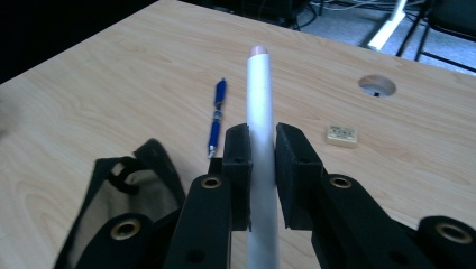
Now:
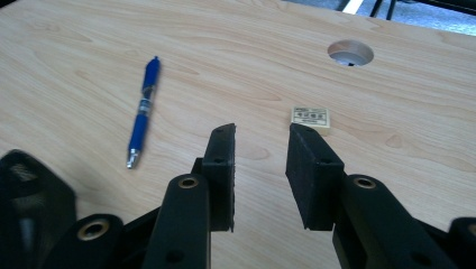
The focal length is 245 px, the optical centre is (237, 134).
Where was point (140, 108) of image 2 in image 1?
[215, 117]
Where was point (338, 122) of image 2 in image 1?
[363, 139]
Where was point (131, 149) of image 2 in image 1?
[210, 146]
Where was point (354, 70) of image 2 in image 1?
[378, 99]
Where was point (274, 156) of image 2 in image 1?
hidden
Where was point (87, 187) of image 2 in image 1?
[179, 169]
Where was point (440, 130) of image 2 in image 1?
[443, 152]
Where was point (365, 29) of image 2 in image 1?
[391, 67]
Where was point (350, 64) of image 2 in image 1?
[376, 94]
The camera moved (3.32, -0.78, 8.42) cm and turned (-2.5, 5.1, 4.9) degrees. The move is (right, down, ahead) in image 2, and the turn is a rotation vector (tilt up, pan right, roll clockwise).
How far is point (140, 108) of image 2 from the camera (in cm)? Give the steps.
Match in image 1: (215, 117)
Lens distortion: small
Without the rotation = (215, 117) rotated by (2.5, -5.1, -4.9) degrees = (191, 109)
Parallax in x = 191 - 140 = 51 px
Pixels from centre = 191 - 237 = -46 px
Depth = (focal length * move right - pixels from centre * move ahead) / parallax = (245 * 3.32 - (-46) * 8.42) / 51 = (813.4 - (-387.32)) / 51 = 1200.72 / 51 = 23.5 cm
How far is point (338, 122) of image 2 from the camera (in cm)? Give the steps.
Match in image 1: (363, 139)
Lens distortion: small
Without the rotation = (363, 139) rotated by (2.5, -5.1, -4.9) degrees = (336, 119)
Parallax in y = 119 - 122 = -3 px, too small to triangulate
Estimated depth: about 21.9 cm
